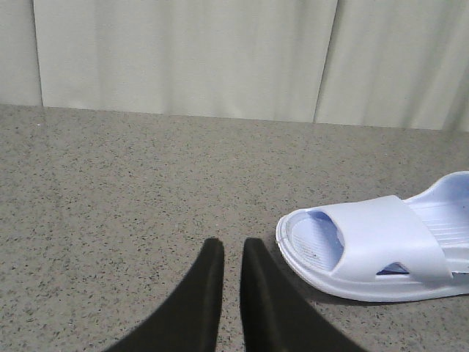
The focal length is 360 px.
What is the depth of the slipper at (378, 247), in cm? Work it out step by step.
Actual size ≈ 8.9 cm
Endpoints: (371, 200), (386, 301)
Size in pixels = √((386 - 371)² + (301 - 200)²) = 102 px
Depth = focal length × actual size / size in pixels = 360 × 8.9 / 102 = 31.4 cm
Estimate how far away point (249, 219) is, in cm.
38.2
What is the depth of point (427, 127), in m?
0.696
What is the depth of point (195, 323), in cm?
6.8
